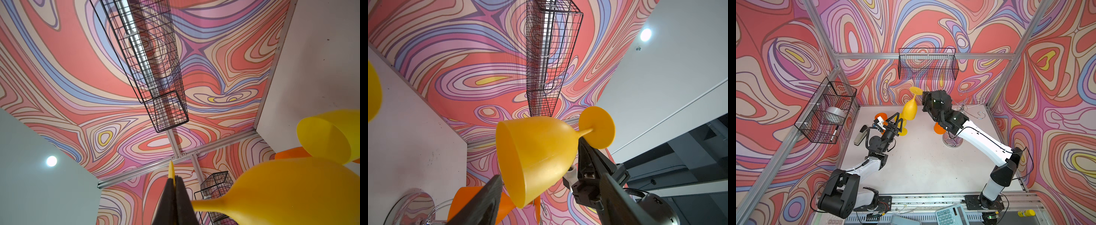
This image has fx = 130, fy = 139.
Report the distance the bowl near (539, 152) lies ahead of the fingertips along the gripper's heading. Use a full sentence.
=> Along where the gripper points, the separation between its tips and the bowl near (539, 152) is 3 cm.
